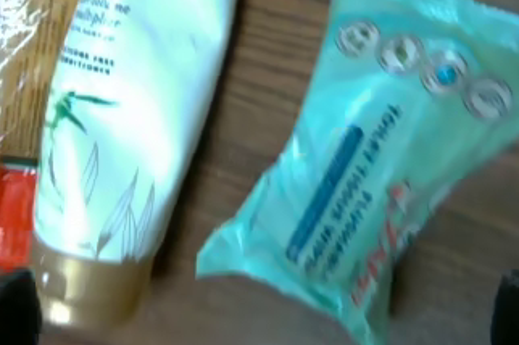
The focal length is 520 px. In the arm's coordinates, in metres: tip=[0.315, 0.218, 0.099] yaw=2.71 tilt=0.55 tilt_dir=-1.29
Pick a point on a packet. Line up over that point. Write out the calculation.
Packet: pixel (440, 73)
Going straight down, the gripper lands at: (353, 210)
Offset right in the picture ≈ 0.025 m
Offset up in the picture ≈ 0.043 m
Picture right, in the arm's axes = (cos(yaw), sin(yaw)) = (cos(2.71), sin(2.71)) = (-0.908, 0.418)
Picture up, in the arm's axes = (-sin(yaw), cos(yaw)) = (-0.418, -0.908)
Move = offset right × picture right + offset up × picture up = 0.025 × (-0.908, 0.418) + 0.043 × (-0.418, -0.908) = (-0.041, -0.029) m
Target = tip + move = (0.315, 0.218) + (-0.041, -0.029) = (0.274, 0.189) m
Length of the move = √((-0.041)² + (-0.029)²) = 0.050 m
Lined up already (within 0.02 m)? 0.050 ≥ 0.02, so no
